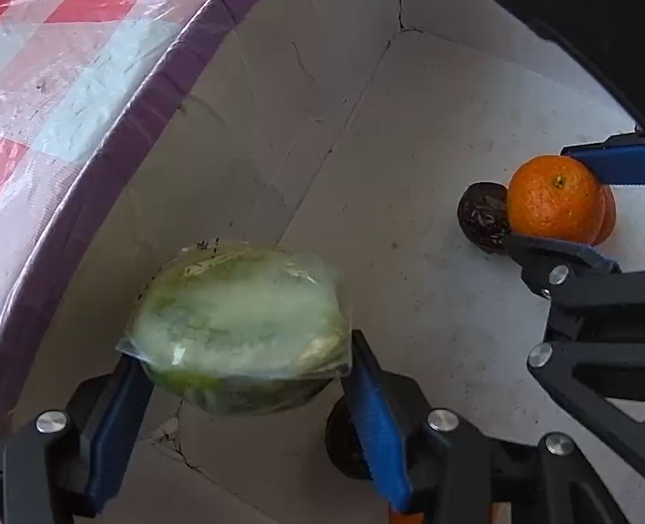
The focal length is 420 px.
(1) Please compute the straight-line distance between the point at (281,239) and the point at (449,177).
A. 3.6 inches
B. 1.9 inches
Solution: A
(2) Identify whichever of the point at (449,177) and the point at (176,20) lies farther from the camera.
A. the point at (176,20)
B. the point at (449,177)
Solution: B
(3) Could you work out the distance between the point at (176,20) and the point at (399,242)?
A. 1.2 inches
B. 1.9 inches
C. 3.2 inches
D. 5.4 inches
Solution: D
